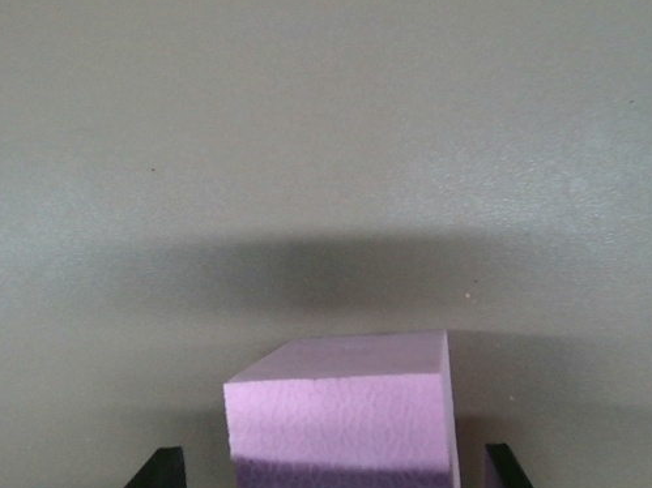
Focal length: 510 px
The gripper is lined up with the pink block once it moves 3 millimeters right and 21 millimeters up.
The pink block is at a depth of 137 millimeters.
